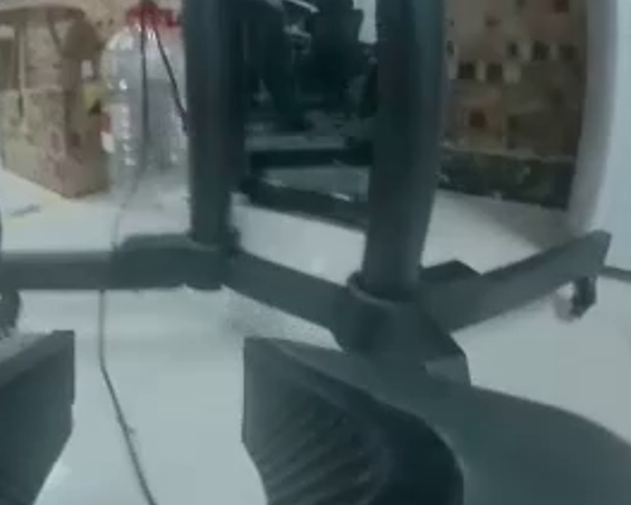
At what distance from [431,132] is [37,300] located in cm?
50.9

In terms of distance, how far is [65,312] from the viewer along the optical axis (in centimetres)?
40.8

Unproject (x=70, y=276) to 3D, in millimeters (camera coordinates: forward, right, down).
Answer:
(317, -244, 36)

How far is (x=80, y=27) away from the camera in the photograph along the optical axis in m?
1.322

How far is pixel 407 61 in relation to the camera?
238 mm

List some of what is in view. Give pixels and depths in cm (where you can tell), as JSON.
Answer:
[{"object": "cable", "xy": [137, 472]}, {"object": "stand", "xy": [397, 44], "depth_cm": 23.4}]

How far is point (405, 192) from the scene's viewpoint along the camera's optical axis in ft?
0.916

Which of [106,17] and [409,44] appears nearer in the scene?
[409,44]

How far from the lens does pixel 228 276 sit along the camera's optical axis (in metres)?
0.386

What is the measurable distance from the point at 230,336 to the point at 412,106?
1.059ft

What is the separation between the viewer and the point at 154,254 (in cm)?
34.9

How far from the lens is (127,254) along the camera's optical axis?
1.107 ft

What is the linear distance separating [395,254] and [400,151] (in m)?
0.079

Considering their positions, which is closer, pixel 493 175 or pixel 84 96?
pixel 84 96

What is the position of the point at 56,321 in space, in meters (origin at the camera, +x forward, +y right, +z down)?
(0.386, -0.316, 0.106)

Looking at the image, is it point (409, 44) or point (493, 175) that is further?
point (493, 175)

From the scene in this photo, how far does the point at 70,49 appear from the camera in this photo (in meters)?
1.385

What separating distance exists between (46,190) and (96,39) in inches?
45.47
